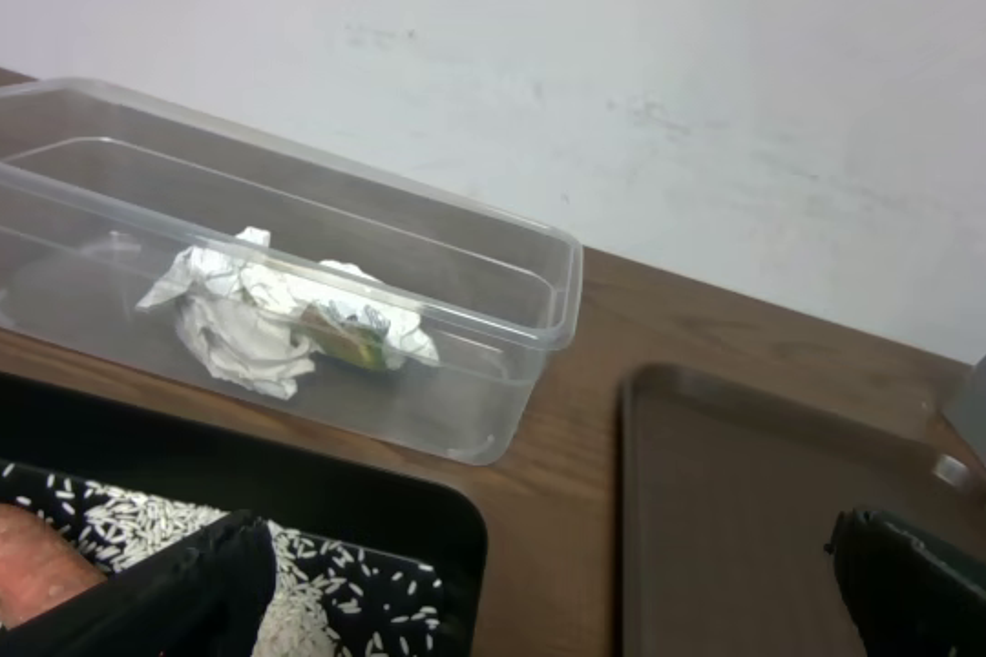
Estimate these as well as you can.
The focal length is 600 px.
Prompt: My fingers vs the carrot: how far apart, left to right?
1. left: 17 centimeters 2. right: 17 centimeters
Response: 1.

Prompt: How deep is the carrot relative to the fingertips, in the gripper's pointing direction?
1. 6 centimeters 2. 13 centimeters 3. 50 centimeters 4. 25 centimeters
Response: 1.

